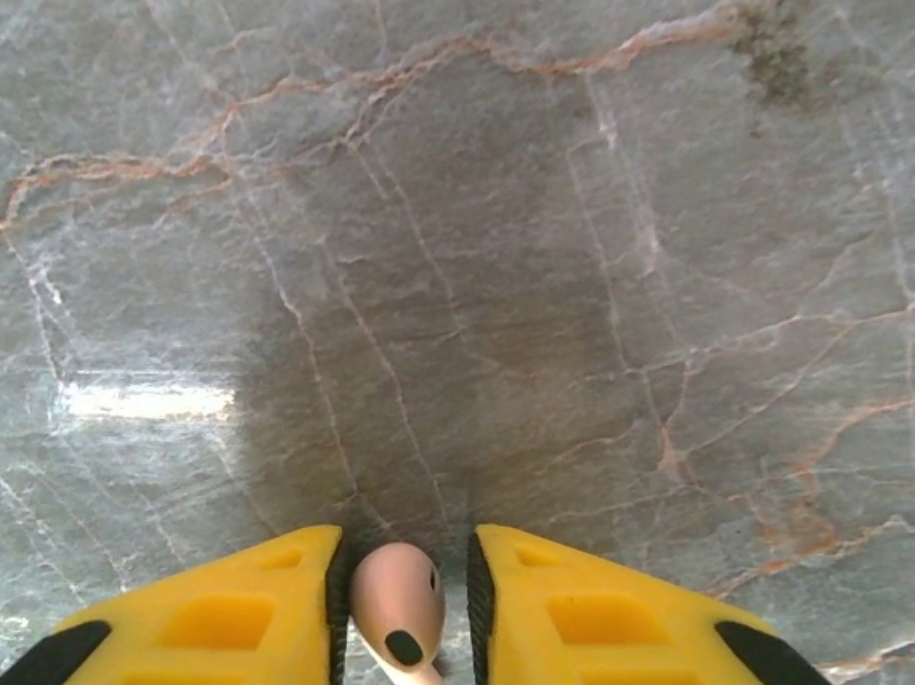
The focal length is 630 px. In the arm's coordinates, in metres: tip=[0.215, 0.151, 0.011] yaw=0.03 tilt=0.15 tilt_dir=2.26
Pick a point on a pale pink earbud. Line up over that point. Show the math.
Pale pink earbud: at (395, 586)
Going straight down, the gripper lands at: (410, 553)
Offset right in the image ≈ -0.001 m
Offset up in the image ≈ 0.002 m
Image right, in the arm's axes = (cos(yaw), sin(yaw)) = (cos(0.03), sin(0.03)) = (1.000, 0.030)
Image up, in the arm's axes = (-sin(yaw), cos(yaw)) = (-0.030, 1.000)
Move = offset right · image right + offset up · image up = -0.001 · (1.000, 0.030) + 0.002 · (-0.030, 1.000) = (-0.001, 0.002) m
Target = tip + move = (0.215, 0.151) + (-0.001, 0.002) = (0.214, 0.153) m
Length of the move = √((-0.001)² + 0.002²) = 0.002 m
Lined up to begin with (within 0.02 m)? 0.002 < 0.02, so yes
